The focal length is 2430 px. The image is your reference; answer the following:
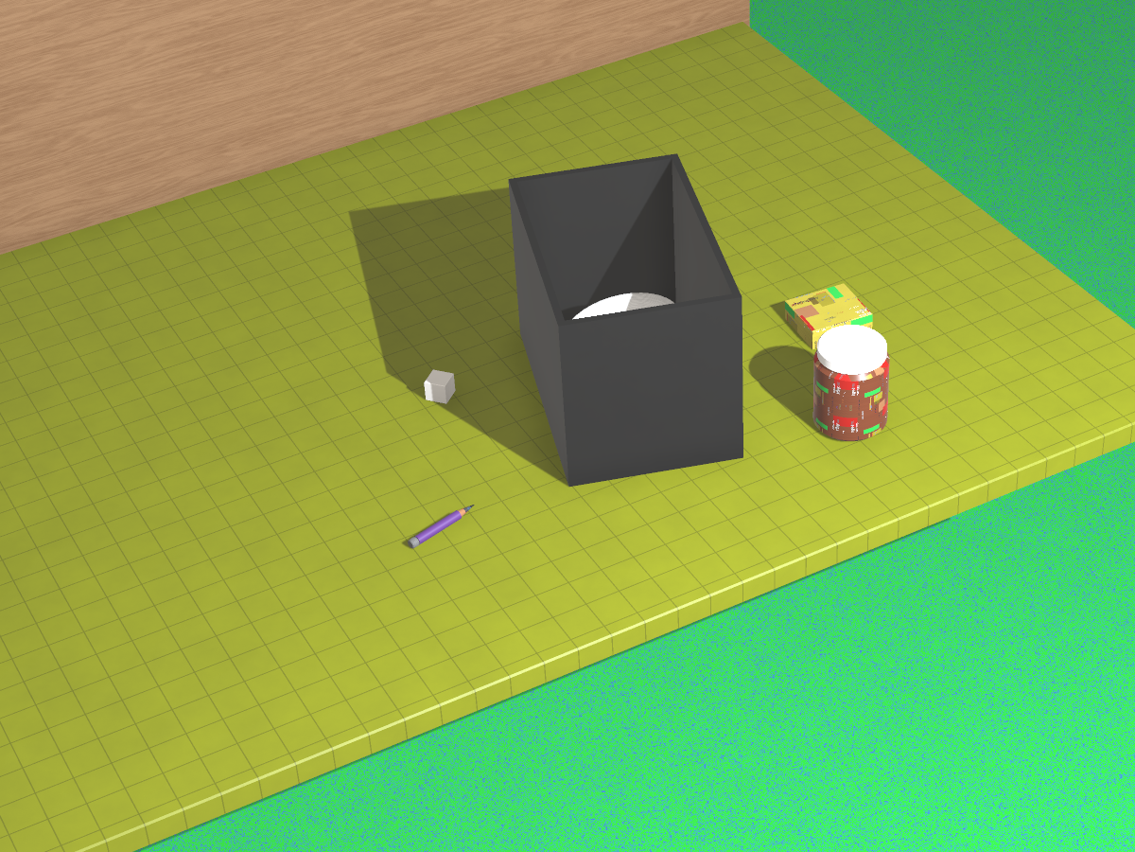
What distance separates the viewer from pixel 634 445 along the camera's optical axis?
268.6 centimetres

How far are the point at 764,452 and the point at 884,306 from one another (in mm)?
318

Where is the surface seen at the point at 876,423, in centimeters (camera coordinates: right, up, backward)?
(34.7, 0.3, -273.0)

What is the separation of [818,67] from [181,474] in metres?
2.50

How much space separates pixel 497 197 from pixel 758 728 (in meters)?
0.87

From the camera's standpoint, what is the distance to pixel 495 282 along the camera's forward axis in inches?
119.10

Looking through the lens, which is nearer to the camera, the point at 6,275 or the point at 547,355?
the point at 547,355

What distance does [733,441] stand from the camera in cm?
271.1

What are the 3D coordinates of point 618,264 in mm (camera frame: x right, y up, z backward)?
(60, 192, -2894)

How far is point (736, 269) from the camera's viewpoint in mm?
3021

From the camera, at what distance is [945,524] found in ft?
12.48

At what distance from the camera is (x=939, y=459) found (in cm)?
270.8

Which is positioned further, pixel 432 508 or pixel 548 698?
pixel 548 698

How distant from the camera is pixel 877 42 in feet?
16.42

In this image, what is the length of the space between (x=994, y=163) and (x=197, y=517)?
2.36 m

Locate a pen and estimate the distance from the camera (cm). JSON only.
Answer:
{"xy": [437, 527], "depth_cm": 264.6}

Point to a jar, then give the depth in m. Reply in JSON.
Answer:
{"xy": [850, 382], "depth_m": 2.683}

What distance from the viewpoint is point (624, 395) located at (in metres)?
2.64

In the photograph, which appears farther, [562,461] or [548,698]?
[548,698]
